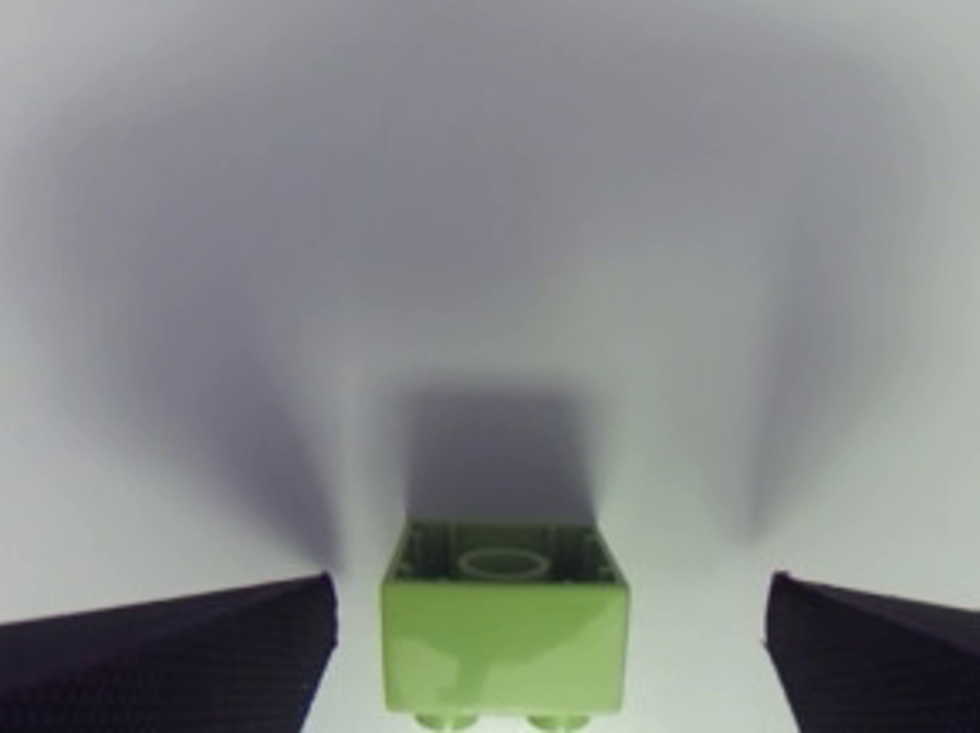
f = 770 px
**i need the depth for the green brick
I need it in mm. Leave out the unit.**
93

**How wide should I open the fingers to get around the green brick in mm? Leave out the unit.**
31

